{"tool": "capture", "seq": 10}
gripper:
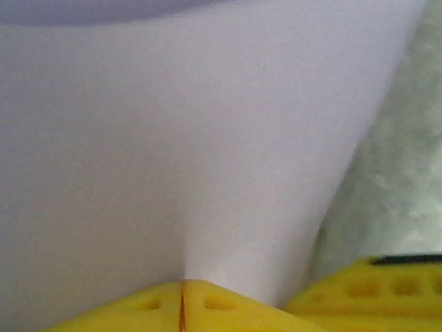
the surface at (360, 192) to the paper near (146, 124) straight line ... 9.7cm
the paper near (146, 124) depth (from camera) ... 7.2cm
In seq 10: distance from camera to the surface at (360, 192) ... 15.0cm
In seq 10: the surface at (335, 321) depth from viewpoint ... 12.8cm
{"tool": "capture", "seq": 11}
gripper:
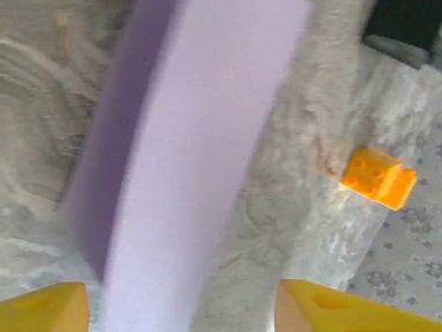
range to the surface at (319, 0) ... 21.8cm
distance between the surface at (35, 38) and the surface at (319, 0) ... 15.3cm
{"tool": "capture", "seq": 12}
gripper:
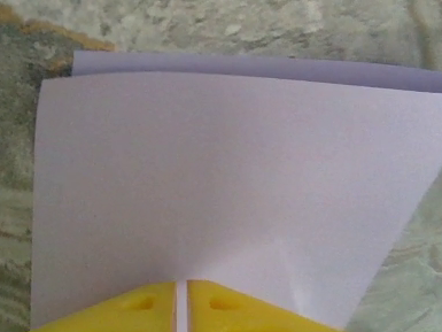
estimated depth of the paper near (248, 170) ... 9.1cm
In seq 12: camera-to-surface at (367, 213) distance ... 12.4cm
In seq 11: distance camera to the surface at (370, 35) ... 27.8cm
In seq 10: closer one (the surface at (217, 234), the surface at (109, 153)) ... The surface at (109, 153)
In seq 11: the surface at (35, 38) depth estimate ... 10.7cm
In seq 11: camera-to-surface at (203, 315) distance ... 28.7cm
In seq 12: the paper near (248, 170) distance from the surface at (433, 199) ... 8.9cm
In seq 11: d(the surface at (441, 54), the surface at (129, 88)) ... 22.3cm
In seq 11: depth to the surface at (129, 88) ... 13.5cm
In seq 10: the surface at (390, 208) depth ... 17.6cm
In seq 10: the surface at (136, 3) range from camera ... 6.3cm
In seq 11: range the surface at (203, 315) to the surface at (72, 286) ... 21.5cm
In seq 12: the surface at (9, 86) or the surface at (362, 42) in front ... The surface at (9, 86)
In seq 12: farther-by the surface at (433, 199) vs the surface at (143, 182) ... 7.5cm
